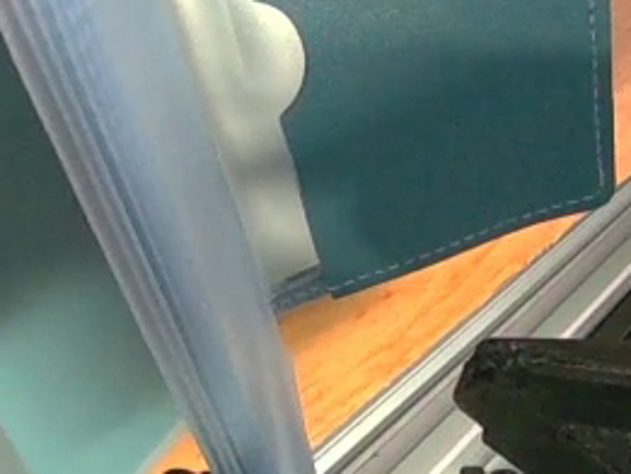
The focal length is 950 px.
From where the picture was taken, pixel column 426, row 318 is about 23.2cm away.
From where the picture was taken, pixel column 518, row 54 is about 15.6cm away.
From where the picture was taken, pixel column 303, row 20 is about 13.9cm away.
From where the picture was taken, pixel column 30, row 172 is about 12.1cm away.
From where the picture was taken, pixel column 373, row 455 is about 24.9cm away.
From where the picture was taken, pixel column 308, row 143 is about 15.3cm away.
